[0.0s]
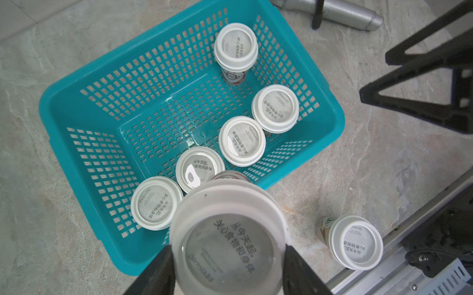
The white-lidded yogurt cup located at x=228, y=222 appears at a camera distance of 0.084 m.
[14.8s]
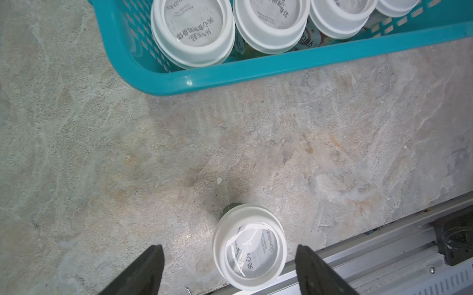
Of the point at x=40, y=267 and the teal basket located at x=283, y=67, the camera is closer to the teal basket located at x=283, y=67.
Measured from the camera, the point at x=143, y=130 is 0.202 m away.
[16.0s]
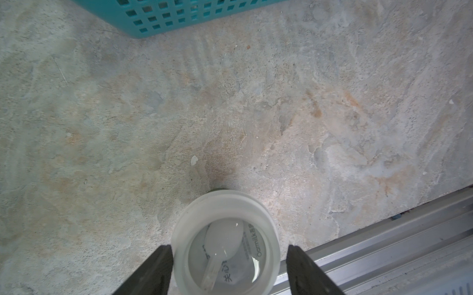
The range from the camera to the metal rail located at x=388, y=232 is 0.200 m.
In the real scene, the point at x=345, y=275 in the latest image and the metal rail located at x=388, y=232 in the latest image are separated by 0.069 m, point to point.
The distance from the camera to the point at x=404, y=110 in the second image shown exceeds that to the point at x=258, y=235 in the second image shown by 0.130 m.
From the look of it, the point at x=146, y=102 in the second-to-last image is 0.205 m from the camera.
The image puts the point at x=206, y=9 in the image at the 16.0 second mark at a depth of 0.137 m.
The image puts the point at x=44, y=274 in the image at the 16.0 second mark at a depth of 0.145 m.
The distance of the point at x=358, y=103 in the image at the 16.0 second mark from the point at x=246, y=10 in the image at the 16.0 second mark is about 0.144 m.
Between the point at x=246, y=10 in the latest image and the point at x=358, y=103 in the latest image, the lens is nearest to the point at x=246, y=10 in the latest image.
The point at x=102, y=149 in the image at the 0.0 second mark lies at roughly 0.258 m from the camera.
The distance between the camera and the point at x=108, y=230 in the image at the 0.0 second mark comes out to 0.196 m.
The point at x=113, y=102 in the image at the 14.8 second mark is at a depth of 0.197 m.
